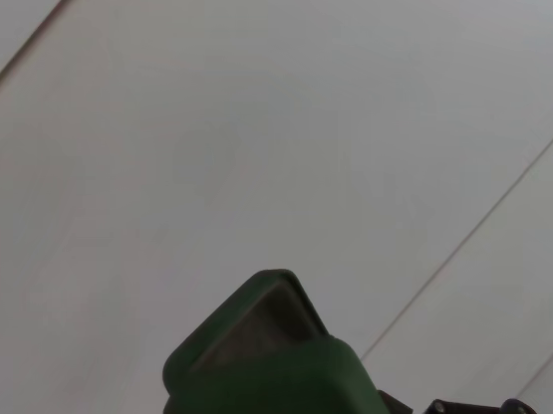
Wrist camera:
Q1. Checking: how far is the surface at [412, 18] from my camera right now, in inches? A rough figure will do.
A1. 14 in

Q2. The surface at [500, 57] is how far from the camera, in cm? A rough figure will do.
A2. 44 cm

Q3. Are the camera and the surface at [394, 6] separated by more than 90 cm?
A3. No

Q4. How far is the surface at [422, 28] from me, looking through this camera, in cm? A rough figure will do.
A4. 38 cm

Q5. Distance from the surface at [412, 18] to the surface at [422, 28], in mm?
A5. 13 mm

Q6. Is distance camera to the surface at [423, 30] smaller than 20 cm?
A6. No

